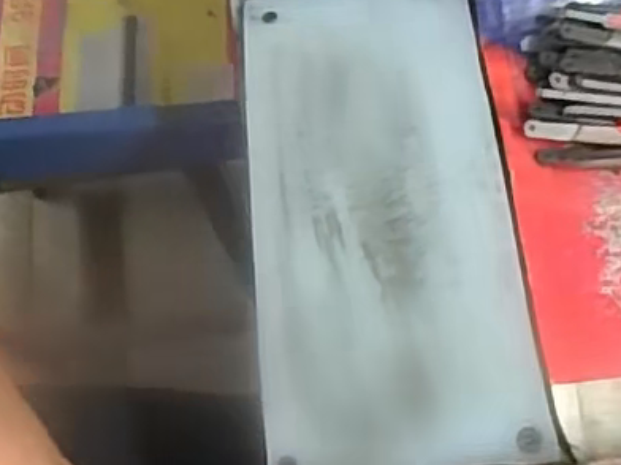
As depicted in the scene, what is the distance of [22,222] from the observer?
3.576 ft

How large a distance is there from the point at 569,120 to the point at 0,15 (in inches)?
17.19

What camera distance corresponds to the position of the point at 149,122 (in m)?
0.488

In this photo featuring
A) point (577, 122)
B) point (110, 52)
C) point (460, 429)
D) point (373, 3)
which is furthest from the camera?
point (110, 52)

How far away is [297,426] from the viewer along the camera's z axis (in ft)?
0.960

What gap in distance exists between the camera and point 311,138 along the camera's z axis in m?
0.337

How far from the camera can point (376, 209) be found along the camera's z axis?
1.055 feet

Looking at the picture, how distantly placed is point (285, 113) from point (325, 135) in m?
0.019

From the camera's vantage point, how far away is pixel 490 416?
289mm

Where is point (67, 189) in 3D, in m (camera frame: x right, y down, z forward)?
(-0.290, -0.052, 1.072)

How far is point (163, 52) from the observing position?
586 mm

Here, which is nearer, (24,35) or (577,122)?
(577,122)

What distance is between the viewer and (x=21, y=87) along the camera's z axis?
0.588m

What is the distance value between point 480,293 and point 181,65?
33.3cm

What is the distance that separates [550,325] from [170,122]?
0.258 meters

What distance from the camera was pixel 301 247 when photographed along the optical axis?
31.9cm

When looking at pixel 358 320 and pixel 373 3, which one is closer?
pixel 358 320

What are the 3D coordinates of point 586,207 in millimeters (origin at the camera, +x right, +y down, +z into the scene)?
(102, -9, 322)

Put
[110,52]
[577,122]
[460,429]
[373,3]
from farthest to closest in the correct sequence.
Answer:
[110,52] → [373,3] → [577,122] → [460,429]

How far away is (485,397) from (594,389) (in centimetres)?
3.8

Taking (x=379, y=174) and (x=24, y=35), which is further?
(x=24, y=35)

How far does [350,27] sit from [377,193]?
76 mm

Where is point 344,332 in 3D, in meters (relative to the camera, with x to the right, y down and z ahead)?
(0.012, 0.035, 0.305)
